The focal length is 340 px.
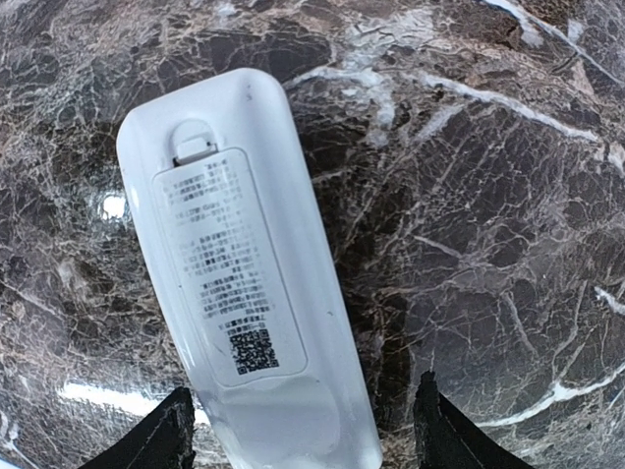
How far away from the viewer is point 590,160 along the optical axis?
0.323 feet

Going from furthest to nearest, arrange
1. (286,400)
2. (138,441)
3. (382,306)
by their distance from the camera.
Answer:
(382,306), (286,400), (138,441)

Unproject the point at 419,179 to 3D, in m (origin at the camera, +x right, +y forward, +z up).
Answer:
(0.032, 0.097, 0.017)

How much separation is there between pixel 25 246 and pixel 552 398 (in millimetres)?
223

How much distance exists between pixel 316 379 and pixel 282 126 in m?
0.06

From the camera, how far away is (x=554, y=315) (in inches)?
4.08

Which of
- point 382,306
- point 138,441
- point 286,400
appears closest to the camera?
point 138,441

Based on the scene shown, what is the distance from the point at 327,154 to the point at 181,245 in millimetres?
48

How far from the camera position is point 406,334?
10.2 centimetres

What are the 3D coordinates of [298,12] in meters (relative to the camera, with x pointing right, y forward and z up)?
(-0.004, 0.091, 0.071)

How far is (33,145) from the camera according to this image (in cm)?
9.2

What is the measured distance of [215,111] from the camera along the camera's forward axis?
0.244 feet

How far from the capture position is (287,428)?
0.08 metres

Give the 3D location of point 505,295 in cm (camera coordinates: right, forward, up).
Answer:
(6.7, 10.2, -2.1)

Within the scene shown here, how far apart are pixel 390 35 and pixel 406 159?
0.135 feet

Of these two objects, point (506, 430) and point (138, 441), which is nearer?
point (138, 441)

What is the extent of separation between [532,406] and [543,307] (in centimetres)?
4.5

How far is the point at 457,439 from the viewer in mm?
64

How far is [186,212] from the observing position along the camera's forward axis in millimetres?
75

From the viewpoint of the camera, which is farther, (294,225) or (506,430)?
(506,430)

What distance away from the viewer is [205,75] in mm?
93

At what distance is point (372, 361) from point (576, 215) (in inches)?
3.67
